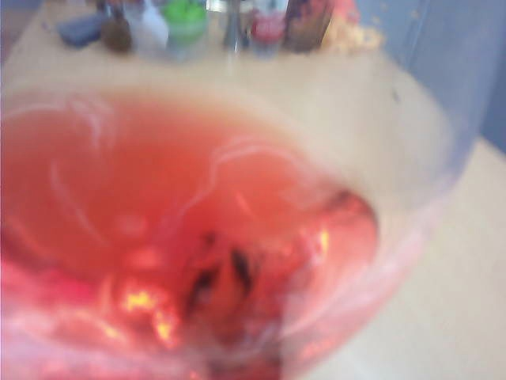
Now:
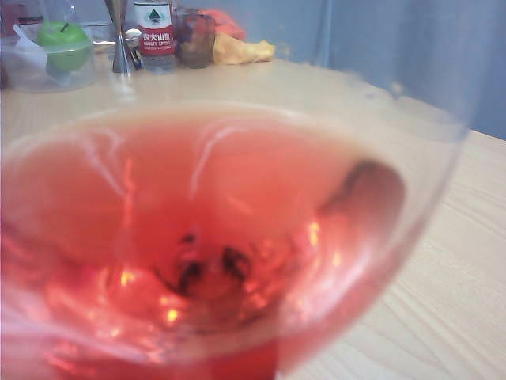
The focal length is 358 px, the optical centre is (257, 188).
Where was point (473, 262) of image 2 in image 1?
[491, 347]
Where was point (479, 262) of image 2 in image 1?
[496, 348]
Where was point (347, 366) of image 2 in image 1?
out of view
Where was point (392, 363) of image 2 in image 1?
out of view
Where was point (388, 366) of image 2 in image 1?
out of view
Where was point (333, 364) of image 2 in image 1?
out of view
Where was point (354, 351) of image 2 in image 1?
out of view
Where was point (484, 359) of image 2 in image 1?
out of view
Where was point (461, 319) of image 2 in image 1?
out of view
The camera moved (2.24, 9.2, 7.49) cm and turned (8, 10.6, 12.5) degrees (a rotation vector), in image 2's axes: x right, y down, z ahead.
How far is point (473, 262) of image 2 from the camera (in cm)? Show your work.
Match in image 1: (491, 347)
Lens distortion: small
Without the rotation = (491, 347) rotated by (-8, -10.6, -12.5) degrees = (448, 343)
Shift in y = 343 - 262 = 81 px
Pixels from centre = 343 - 188 = 155 px
Depth = (focal length * move down - pixels from centre * move ahead) / shift = (358 * 9.2 - 155 * 7.49) / 81 = (3293.6 - 1160.95) / 81 = 2132.65 / 81 = 26.3 cm
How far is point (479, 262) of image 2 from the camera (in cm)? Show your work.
Match in image 1: (496, 348)
Lens distortion: small
Without the rotation = (496, 348) rotated by (-8, -10.6, -12.5) degrees = (453, 343)
Shift in y = 343 - 262 = 81 px
Pixels from centre = 343 - 188 = 155 px
Depth = (focal length * move down - pixels from centre * move ahead) / shift = (358 * 9.2 - 155 * 7.49) / 81 = (3293.6 - 1160.95) / 81 = 2132.65 / 81 = 26.3 cm
